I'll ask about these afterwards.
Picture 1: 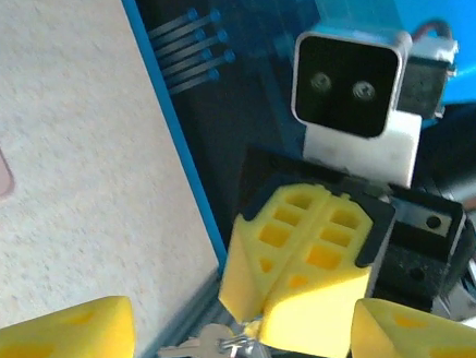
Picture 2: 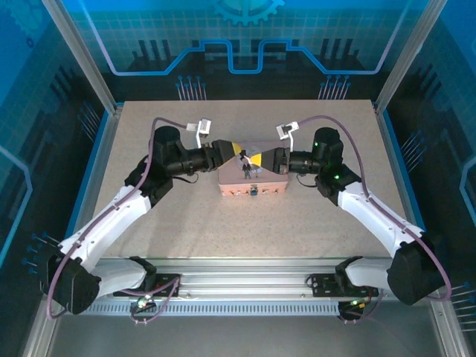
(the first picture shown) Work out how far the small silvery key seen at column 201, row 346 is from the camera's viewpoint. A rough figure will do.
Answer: Approximately 14 centimetres
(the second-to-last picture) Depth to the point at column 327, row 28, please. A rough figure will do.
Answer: Approximately 17 centimetres
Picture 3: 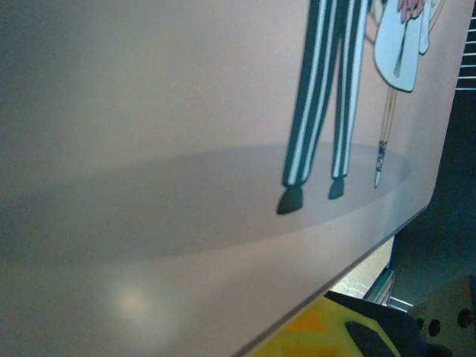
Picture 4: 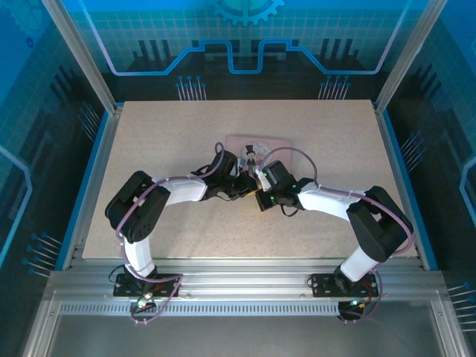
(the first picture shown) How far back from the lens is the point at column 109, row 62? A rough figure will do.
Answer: Approximately 62 centimetres
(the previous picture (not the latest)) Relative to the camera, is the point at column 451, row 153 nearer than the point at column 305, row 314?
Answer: No
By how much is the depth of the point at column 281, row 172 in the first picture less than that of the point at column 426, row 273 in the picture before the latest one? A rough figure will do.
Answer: 38 centimetres
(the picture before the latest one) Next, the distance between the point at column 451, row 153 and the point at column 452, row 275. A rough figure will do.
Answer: Approximately 23 centimetres
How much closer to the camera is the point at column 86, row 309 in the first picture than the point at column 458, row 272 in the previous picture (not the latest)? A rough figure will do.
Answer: 46 centimetres
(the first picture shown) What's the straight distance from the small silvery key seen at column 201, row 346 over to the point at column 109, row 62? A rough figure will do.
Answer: Approximately 56 centimetres
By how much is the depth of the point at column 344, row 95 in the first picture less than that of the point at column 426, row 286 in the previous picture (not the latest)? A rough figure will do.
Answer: 41 centimetres
